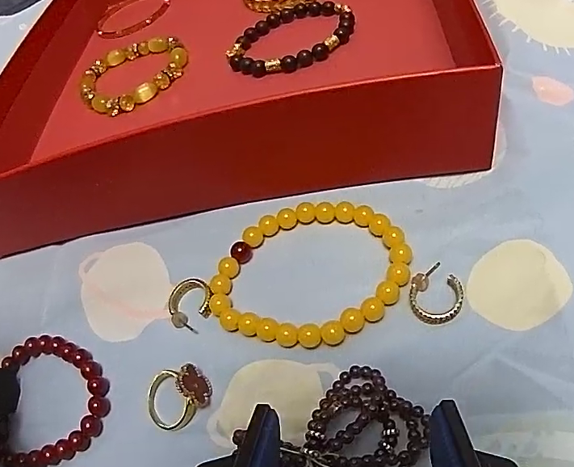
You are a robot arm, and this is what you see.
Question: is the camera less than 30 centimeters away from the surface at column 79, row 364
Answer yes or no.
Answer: yes

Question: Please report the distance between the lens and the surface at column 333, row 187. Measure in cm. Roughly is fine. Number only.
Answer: 19

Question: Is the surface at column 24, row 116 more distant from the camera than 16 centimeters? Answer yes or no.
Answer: yes

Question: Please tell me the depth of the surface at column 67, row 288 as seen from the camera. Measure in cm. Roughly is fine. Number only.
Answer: 20

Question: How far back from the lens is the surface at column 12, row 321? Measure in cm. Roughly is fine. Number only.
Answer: 20

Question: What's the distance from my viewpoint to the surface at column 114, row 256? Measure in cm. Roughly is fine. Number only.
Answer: 20

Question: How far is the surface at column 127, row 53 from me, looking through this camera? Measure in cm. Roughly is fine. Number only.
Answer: 29

